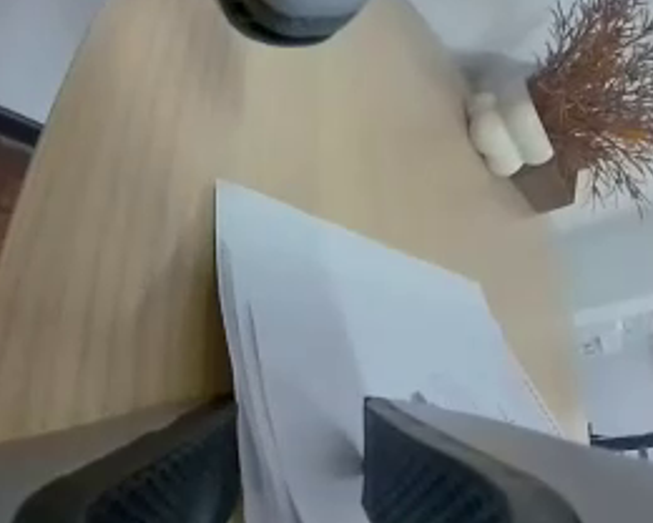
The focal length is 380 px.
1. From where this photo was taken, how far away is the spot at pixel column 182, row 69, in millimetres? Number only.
129
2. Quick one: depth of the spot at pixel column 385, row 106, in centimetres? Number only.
26.2
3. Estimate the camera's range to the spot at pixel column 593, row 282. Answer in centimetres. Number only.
118.6
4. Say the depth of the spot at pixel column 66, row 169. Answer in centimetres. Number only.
9.0
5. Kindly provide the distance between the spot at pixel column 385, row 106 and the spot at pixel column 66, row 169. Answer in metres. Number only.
0.225
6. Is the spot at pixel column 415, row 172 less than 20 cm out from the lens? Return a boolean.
False
